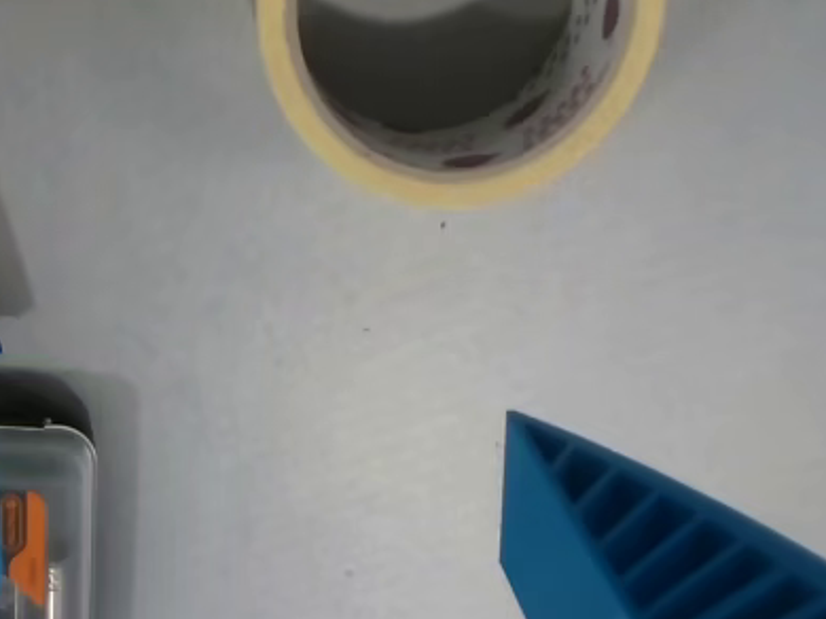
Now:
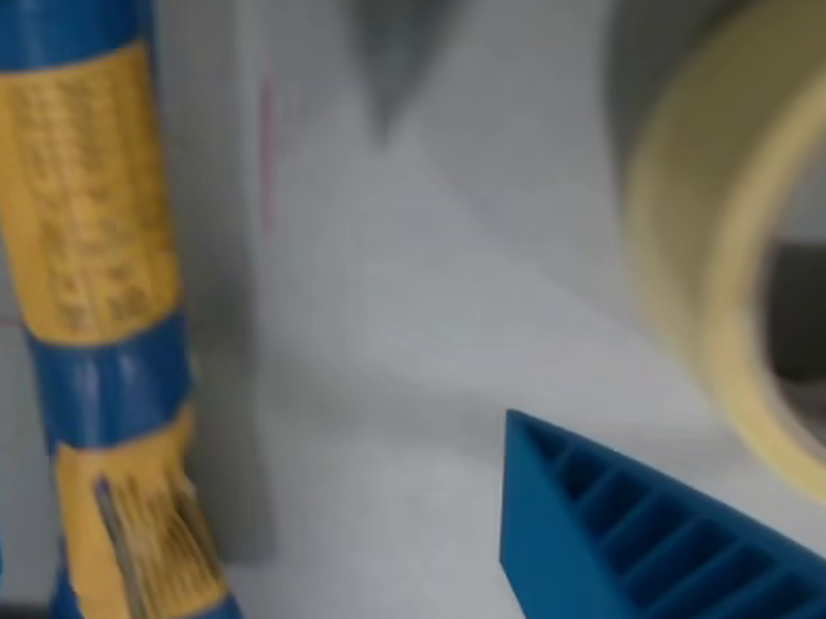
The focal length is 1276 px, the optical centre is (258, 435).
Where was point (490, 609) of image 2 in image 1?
[206, 341]
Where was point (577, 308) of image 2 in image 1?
[229, 84]
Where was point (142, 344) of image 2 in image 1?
out of view
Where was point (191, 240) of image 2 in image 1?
out of view
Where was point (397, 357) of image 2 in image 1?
[98, 133]
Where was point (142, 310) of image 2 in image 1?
out of view
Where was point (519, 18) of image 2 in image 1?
out of view
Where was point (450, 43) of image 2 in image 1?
out of view
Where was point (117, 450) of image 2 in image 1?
out of view
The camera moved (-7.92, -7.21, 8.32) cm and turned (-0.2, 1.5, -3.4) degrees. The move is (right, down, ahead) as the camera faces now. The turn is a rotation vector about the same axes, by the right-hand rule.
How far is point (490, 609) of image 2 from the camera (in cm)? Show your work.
Same point in image 1: (206, 341)
Lens distortion: small
With the camera's turn undone = (206, 341) rotated by (0.2, -1.5, 3.4) degrees = (178, 332)
Parallax in x = 178 - 490 = -312 px
Pixels from centre = 178 - 258 = -80 px
Depth = (focal length * move right - pixels from centre * move ahead) / parallax = (1276 * (-7.92) - (-80) * 8.32) / (-312) = (-10105.92 - (-665.6)) / (-312) = -9440.32 / (-312) = 30.3 cm
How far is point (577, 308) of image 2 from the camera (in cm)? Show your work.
Same point in image 1: (229, 84)
Lens distortion: small
With the camera's turn undone = (229, 84) rotated by (0.2, -1.5, 3.4) degrees = (217, 77)
Parallax in x = 217 - 577 = -360 px
Pixels from centre = 217 - 258 = -41 px
Depth = (focal length * move right - pixels from centre * move ahead) / parallax = (1276 * (-7.92) - (-41) * 8.32) / (-360) = (-10105.92 - (-341.12)) / (-360) = -9764.8 / (-360) = 27.1 cm
